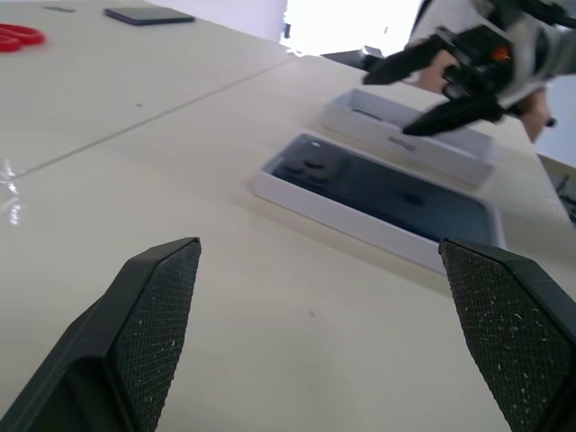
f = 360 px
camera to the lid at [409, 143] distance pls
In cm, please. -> I'd estimate 36.4 cm.
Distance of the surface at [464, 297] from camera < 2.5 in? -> No
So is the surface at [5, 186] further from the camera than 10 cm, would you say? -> Yes
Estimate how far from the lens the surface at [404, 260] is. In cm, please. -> Its depth is about 23.1 cm.
